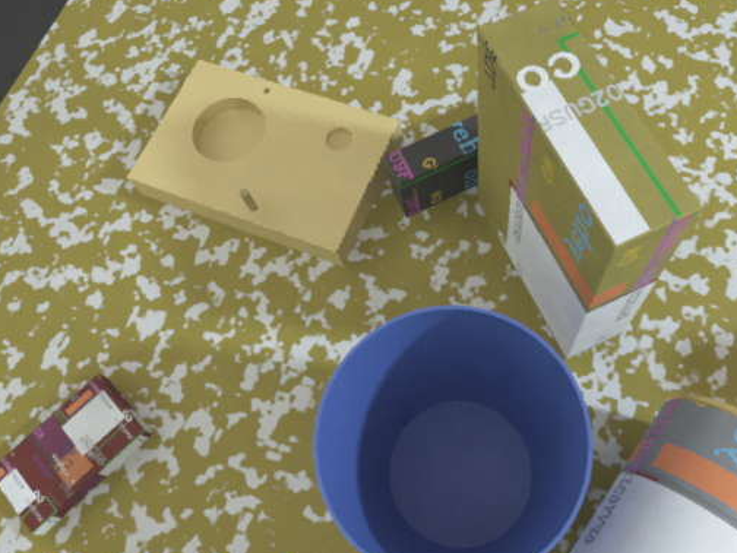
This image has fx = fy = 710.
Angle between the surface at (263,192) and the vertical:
90°
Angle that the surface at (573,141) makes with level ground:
0°
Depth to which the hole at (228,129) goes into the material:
0.011m
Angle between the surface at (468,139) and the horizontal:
0°
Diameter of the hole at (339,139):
0.015m
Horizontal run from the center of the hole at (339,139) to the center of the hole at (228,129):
0.065m
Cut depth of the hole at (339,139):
0.005m
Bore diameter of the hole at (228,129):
0.043m
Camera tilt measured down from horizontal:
67°
